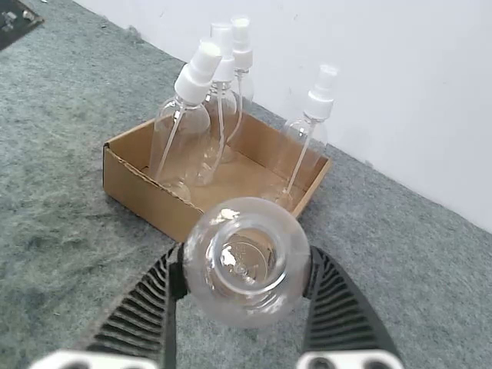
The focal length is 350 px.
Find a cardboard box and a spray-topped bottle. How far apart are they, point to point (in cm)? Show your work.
Cardboard box: pixel (243, 177), depth ≈ 39.9 cm
Spray-topped bottle: pixel (303, 138), depth ≈ 33.8 cm
Offset across the image ≈ 7.0 cm
Depth offset = 39.9 - 33.8 = 6.1 cm
Total distance = sqrt(offset across the image^2 + depth offset^2) = sqrt(7.0^2 + 6.1^2) = 9.3 cm
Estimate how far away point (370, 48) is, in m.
0.428
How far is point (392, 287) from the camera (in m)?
0.343
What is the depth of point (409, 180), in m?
0.486
